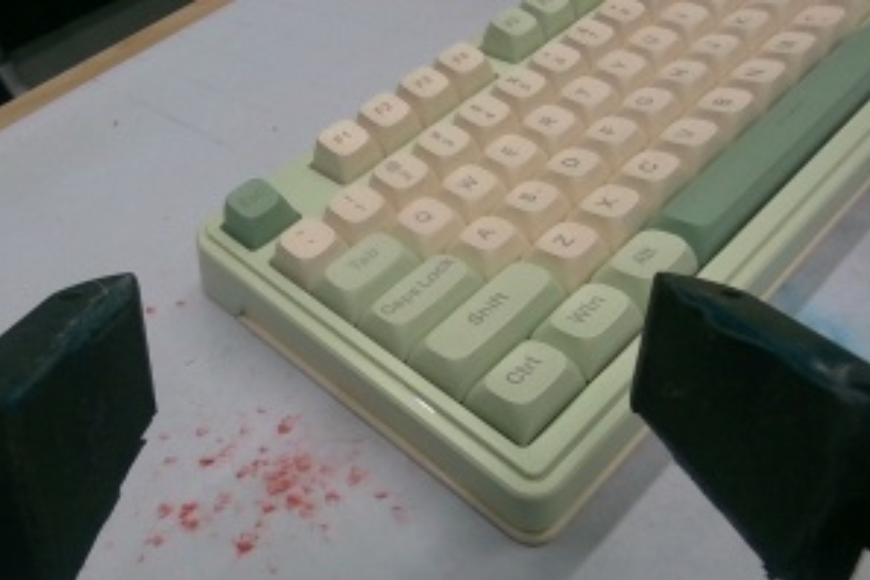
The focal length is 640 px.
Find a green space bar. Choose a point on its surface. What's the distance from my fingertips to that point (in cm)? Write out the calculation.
Where the fingertips would meet: pixel (388, 324), depth ≈ 10.8 cm
Green space bar: pixel (710, 209), depth ≈ 16.3 cm
Forward = object depth − fingertip depth = 16.3 − 10.8 = 5.5 cm
Right of the fingertips ≈ 8.5 cm
Down from the fingertips ≈ -3.2 cm
Total distance = √(forward² + right² + down²) = √(5.5² + 8.5² + (-3.2)²) = 10.6 cm
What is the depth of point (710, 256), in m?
0.162
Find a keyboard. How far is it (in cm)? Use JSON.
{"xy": [631, 139], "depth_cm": 18.8}
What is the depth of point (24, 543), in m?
0.071
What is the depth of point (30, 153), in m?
0.346
